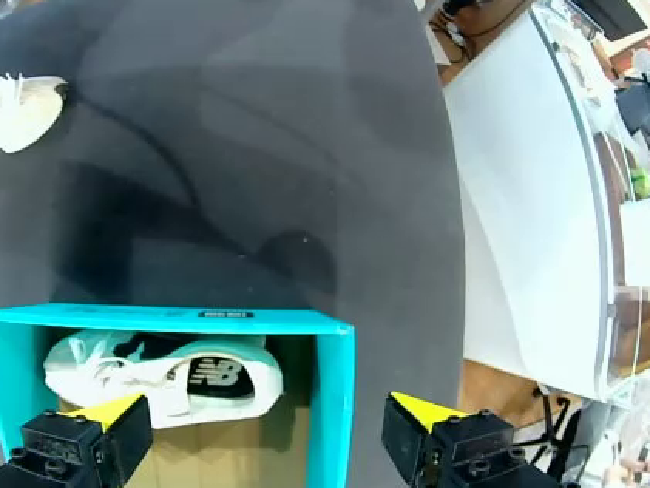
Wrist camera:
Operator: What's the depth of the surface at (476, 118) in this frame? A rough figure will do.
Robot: Approximately 1074 mm
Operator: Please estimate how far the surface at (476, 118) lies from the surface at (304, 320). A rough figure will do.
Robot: Approximately 1126 mm
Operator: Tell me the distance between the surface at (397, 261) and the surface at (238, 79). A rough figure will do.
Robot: Approximately 341 mm
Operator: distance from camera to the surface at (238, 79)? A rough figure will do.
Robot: Approximately 420 mm
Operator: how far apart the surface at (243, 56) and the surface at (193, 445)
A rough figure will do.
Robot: Approximately 558 mm
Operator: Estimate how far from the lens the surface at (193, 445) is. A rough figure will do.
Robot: Approximately 339 mm
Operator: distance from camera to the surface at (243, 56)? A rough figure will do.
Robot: Approximately 426 mm
